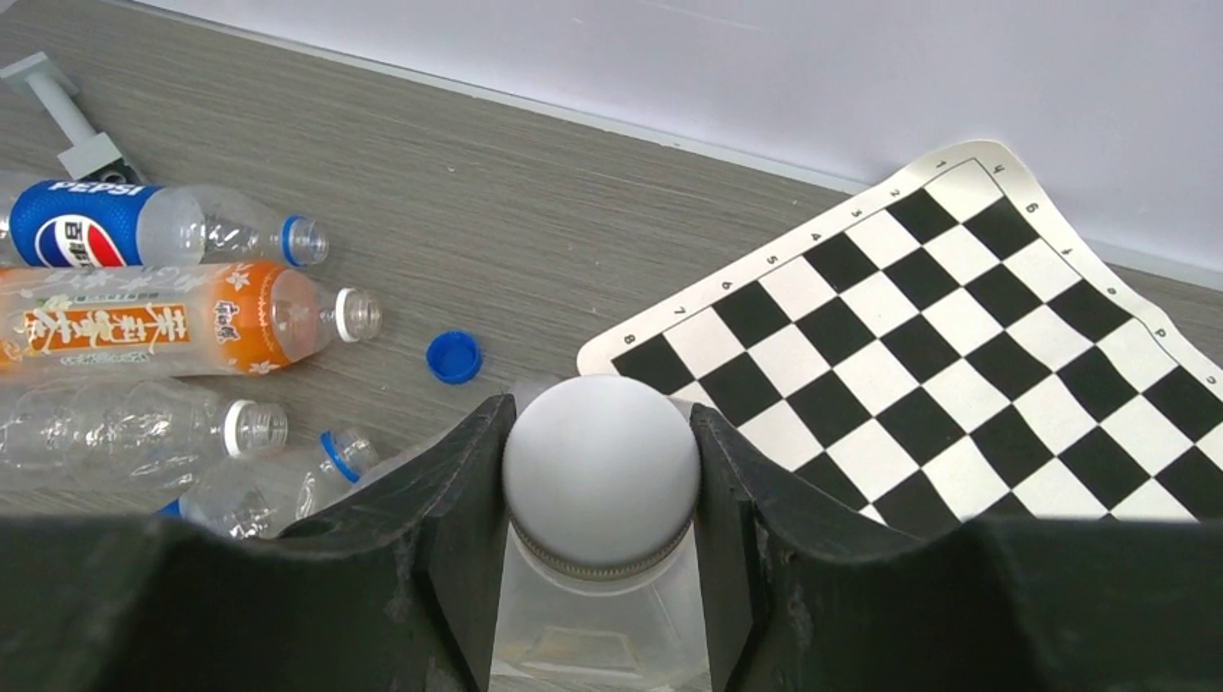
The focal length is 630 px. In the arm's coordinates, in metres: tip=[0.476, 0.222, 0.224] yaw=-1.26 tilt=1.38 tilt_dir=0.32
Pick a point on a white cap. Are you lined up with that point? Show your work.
White cap: pixel (600, 462)
Spot straight below the gripper: (601, 418)
Error right in the picture ≈ 0.001 m
Error up in the picture ≈ -0.018 m
Picture right, in the arm's axes = (cos(yaw), sin(yaw)) = (cos(-1.26), sin(-1.26)) = (0.306, -0.952)
Picture up, in the arm's axes = (-sin(yaw), cos(yaw)) = (0.952, 0.306)
Move = error right × picture right + error up × picture up = 0.001 × (0.306, -0.952) + (-0.018) × (0.952, 0.306) = (-0.017, -0.006) m
Goal = tip + move = (0.476, 0.222) + (-0.017, -0.006) = (0.459, 0.216) m
Distance to move = √((-0.017)² + (-0.006)²) = 0.018 m
Lined up (within 0.02 m)? 0.018 < 0.02, so yes
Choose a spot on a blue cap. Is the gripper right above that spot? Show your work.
Blue cap: pixel (452, 356)
Spot straight below the gripper: (601, 418)
Error right in the picture ≈ -0.094 m
Error up in the picture ≈ 0.116 m
Picture right, in the arm's axes = (cos(yaw), sin(yaw)) = (cos(-1.26), sin(-1.26)) = (0.306, -0.952)
Picture up, in the arm's axes = (-sin(yaw), cos(yaw)) = (0.952, 0.306)
Move = error right × picture right + error up × picture up = -0.094 × (0.306, -0.952) + 0.116 × (0.952, 0.306) = (0.082, 0.125) m
Goal = tip + move = (0.476, 0.222) + (0.082, 0.125) = (0.558, 0.347) m
Distance to move = √(0.082² + 0.125²) = 0.149 m
Lined up (within 0.02 m)? 0.149 ≥ 0.02, so no
